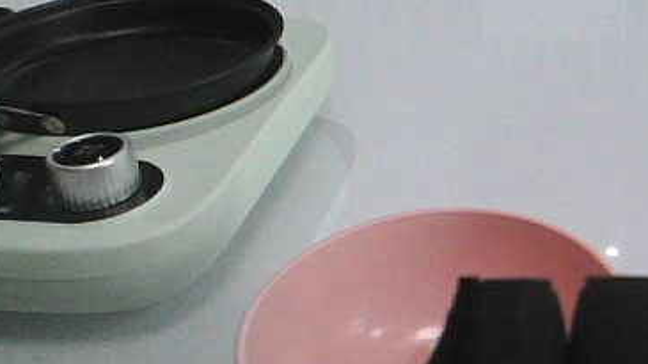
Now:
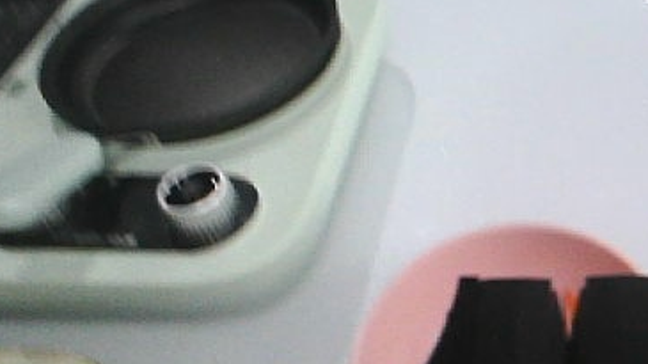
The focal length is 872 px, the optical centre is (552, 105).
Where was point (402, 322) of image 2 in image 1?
[319, 308]
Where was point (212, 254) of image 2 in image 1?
[96, 222]
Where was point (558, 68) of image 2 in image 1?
[517, 129]
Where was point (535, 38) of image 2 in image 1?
[494, 105]
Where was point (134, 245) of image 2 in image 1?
[7, 215]
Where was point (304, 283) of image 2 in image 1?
[205, 305]
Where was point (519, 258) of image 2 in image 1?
[466, 254]
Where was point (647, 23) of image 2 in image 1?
[612, 98]
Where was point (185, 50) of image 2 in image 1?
[111, 68]
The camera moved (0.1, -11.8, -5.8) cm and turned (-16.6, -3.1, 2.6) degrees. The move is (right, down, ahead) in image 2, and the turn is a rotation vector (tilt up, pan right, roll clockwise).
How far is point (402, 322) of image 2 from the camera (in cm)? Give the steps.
Same point in image 1: (319, 308)
Lens distortion: small
With the camera's turn undone = (319, 308) rotated by (16.6, 3.1, -2.6) degrees = (378, 60)
Parallax in y = 60 - 322 = -262 px
Pixels from centre = 60 - 105 = -45 px
Depth = (focal length · move down - pixels from centre · move ahead) / parallax = (872 · (-11.8) - (-45) · (-5.8)) / (-262) = (-10289.6 - 261) / (-262) = -10550.6 / (-262) = 40.3 cm
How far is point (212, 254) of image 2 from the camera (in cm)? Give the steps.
Same point in image 1: (96, 222)
Lens distortion: small
With the camera's turn undone = (96, 222) rotated by (16.6, 3.1, -2.6) degrees = (155, -13)
Parallax in y = -13 - 254 = -267 px
Pixels from centre = -13 - 105 = -118 px
Depth = (focal length · move down - pixels from centre · move ahead) / parallax = (872 · (-11.8) - (-118) · (-5.8)) / (-267) = (-10289.6 - 684.4) / (-267) = -10974 / (-267) = 41.1 cm
